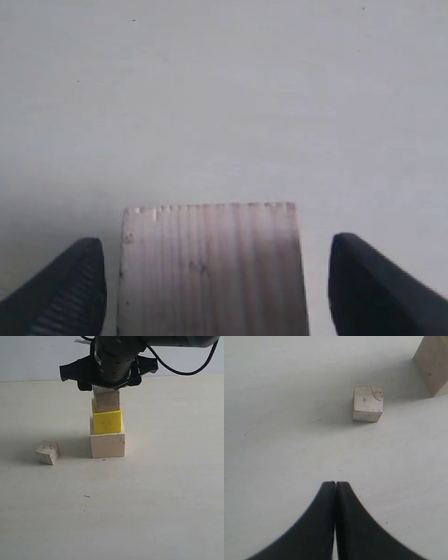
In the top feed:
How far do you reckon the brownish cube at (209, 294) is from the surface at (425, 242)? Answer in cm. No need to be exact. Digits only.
25
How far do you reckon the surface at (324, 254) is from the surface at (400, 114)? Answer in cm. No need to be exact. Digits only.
12
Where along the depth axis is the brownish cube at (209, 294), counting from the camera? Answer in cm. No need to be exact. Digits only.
11
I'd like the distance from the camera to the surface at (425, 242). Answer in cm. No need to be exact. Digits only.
31
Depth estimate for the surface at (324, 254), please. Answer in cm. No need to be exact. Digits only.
31
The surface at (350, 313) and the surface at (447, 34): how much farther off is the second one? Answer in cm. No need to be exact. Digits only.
26
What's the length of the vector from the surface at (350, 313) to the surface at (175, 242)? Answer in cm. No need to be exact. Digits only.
5
